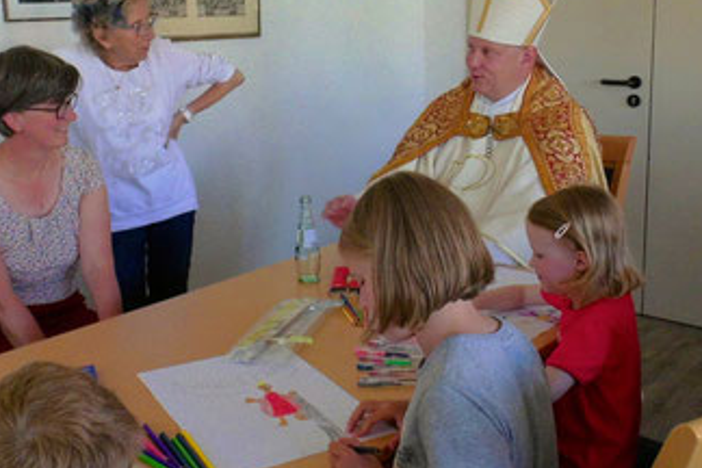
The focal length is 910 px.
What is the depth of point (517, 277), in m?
2.227
